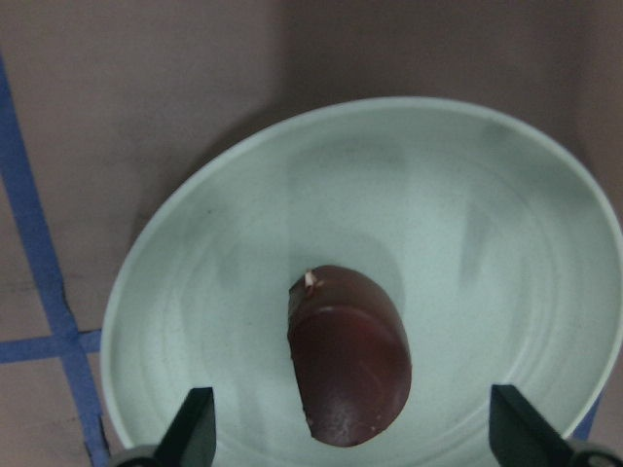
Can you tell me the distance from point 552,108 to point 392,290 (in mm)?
91

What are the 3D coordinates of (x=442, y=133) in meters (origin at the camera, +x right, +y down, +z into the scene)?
(0.042, -0.033, 0.149)

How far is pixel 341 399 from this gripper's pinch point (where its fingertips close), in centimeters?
0.9

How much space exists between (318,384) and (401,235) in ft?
0.210

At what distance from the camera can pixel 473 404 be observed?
0.213m

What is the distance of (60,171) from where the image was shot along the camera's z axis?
0.494ft

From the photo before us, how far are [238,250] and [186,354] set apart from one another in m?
0.050

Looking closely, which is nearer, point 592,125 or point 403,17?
point 403,17

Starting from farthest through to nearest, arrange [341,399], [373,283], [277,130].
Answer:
[373,283], [341,399], [277,130]

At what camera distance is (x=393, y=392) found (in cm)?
15.4

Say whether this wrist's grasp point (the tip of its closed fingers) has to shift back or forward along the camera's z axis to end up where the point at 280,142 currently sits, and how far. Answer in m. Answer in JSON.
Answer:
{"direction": "back", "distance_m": 0.023}

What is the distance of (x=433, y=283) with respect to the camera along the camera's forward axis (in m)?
0.186

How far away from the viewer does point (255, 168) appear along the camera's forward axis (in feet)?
0.479

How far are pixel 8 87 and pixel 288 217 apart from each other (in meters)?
0.098

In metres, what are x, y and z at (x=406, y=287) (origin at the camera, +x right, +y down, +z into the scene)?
(0.037, 0.023, 0.185)

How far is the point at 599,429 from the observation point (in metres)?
0.242

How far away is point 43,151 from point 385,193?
11.8 cm

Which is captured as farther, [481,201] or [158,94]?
[481,201]

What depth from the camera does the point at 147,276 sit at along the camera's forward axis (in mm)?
151

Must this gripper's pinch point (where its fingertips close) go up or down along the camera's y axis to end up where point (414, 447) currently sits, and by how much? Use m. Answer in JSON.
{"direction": "down", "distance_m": 0.046}

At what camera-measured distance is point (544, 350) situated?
198mm

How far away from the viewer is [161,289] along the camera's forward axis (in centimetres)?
16.1

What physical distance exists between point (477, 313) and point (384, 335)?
0.065m

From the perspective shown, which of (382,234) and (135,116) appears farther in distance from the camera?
(382,234)

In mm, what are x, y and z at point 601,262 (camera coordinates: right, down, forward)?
(109, 11, 171)

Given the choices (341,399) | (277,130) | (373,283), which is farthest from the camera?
(373,283)

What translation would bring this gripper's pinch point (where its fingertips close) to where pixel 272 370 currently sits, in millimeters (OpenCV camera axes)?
(-30, 0, 32)
